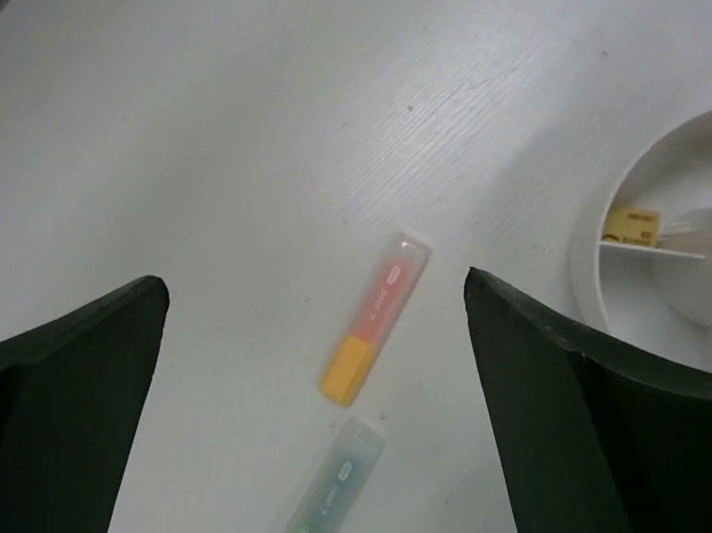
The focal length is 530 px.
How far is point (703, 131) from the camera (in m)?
0.239
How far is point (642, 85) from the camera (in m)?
0.317
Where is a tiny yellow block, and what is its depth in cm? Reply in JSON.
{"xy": [636, 223], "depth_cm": 26.9}
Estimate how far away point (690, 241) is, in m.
0.230
